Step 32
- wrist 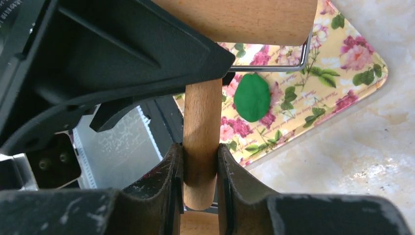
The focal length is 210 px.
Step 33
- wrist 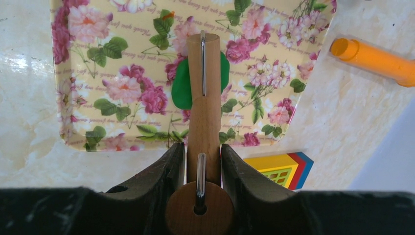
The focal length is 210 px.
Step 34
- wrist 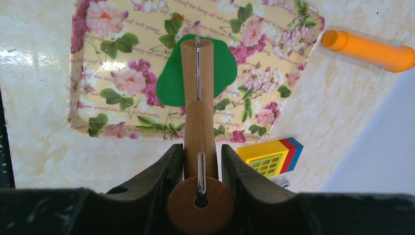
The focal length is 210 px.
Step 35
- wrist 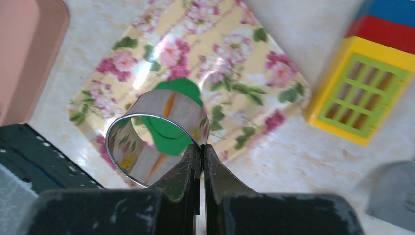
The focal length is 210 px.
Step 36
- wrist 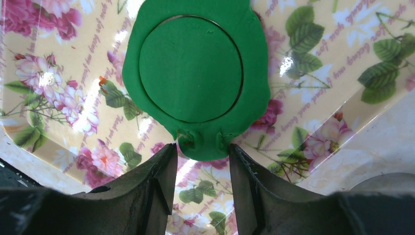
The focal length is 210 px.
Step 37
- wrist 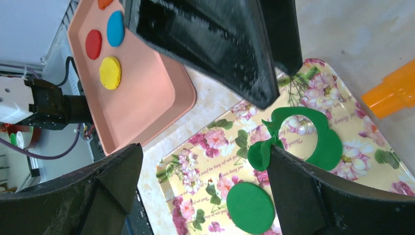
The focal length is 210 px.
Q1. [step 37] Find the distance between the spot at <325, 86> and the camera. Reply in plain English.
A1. The spot at <325, 86> sits about 214 mm away.

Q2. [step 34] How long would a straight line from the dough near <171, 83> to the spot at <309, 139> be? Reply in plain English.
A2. Looks like 352 mm.

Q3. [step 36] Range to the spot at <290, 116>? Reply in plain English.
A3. Its depth is about 133 mm.

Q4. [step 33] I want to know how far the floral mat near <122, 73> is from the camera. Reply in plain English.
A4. Its depth is about 212 mm.

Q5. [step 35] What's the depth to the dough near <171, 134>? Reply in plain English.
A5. Depth: 301 mm.

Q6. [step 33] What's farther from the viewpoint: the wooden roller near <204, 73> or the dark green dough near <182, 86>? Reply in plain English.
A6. The dark green dough lies farther out.

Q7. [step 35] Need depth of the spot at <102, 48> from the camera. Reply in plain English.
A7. 299 mm from the camera.

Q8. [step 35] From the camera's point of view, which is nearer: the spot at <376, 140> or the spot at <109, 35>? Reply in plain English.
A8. The closer one is the spot at <376, 140>.

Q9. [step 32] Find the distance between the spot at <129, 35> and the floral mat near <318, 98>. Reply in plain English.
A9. Just about 271 mm.

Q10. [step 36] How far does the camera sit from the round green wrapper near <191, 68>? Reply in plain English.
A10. Close to 125 mm.

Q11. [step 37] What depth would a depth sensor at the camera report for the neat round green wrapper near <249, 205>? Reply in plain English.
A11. 261 mm from the camera.

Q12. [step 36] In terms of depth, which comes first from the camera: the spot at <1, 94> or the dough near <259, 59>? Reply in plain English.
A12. That's the dough near <259, 59>.

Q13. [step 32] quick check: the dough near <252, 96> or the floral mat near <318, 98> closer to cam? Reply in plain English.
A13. The floral mat is nearer.

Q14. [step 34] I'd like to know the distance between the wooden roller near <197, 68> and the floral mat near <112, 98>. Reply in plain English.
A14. Approximately 110 mm.

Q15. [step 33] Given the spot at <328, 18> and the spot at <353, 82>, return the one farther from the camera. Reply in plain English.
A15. The spot at <353, 82> is deeper.

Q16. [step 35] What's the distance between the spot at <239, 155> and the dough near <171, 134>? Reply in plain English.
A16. Best guess: 99 mm.

